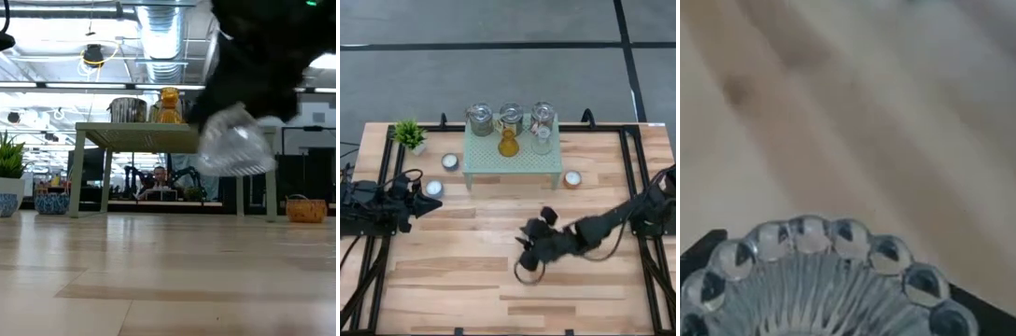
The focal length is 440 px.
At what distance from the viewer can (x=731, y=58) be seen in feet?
0.95

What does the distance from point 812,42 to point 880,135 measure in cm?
8.9

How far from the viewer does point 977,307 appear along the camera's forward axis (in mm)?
74

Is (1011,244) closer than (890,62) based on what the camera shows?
Yes

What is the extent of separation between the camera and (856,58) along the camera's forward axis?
29.9cm

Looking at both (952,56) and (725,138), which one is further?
(952,56)

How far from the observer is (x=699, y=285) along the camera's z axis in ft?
0.23

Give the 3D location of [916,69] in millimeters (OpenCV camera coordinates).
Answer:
(41, -63, 298)

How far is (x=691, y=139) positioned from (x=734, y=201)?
51 mm

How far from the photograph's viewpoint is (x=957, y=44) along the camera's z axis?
313 millimetres

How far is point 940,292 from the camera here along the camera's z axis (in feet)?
0.26

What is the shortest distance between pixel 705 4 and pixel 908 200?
211mm

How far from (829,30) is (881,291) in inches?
10.12

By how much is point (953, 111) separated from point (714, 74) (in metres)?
0.15

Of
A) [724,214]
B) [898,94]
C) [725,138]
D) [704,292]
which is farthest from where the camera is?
[898,94]

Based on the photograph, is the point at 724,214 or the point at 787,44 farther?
the point at 787,44

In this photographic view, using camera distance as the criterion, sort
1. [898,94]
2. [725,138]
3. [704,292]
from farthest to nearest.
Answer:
[898,94] > [725,138] > [704,292]

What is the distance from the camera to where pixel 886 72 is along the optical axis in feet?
0.96

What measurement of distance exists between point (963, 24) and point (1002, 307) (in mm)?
193

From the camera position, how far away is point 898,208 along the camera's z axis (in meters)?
0.24

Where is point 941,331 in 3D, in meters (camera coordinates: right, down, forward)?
(0.013, 0.024, 0.068)

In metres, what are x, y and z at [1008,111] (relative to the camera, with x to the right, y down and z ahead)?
(0.091, -0.033, 0.285)

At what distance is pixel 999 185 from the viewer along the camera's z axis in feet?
0.84
